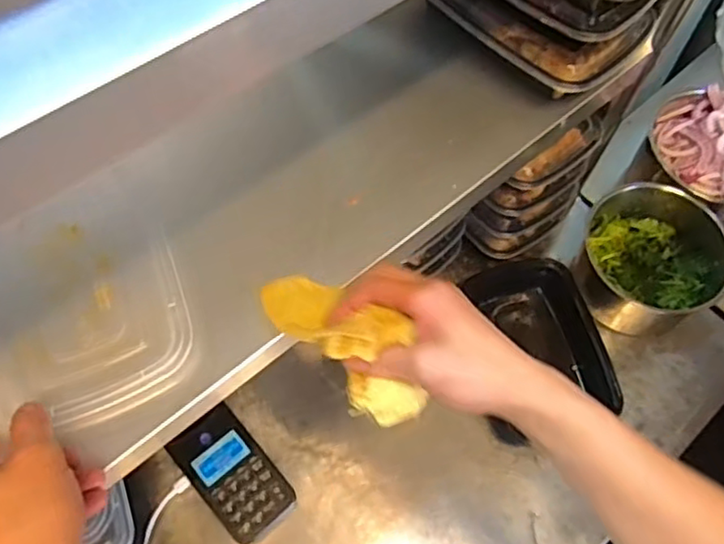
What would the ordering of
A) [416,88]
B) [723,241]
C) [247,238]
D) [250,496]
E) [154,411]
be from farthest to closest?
[723,241] → [250,496] → [416,88] → [247,238] → [154,411]

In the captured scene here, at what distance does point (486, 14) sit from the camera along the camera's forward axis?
558 mm

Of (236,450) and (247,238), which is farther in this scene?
(236,450)

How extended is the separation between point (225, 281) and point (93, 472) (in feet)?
0.498

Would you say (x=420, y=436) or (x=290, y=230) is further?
(x=420, y=436)

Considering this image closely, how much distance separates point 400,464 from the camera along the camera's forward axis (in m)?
0.689

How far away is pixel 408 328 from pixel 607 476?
149 millimetres

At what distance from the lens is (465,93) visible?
22.16 inches

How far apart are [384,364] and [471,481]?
309 mm

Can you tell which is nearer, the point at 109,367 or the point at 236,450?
the point at 109,367

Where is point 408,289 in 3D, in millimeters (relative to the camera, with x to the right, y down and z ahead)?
(31, 11, 427)

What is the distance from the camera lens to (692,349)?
2.504 ft

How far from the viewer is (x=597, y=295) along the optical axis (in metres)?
0.765

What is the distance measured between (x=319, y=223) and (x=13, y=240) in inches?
8.94

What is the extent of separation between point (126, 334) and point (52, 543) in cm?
16.1

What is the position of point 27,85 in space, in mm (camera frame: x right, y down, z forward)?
(-99, -55, 198)

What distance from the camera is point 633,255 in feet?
2.569

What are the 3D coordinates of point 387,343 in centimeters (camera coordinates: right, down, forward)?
(1.6, 4.6, 41.9)

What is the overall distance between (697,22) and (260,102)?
783 mm

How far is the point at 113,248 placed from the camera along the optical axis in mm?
482

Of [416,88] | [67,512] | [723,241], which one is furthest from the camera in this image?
[723,241]

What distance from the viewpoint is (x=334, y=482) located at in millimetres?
684

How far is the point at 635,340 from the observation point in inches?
29.72
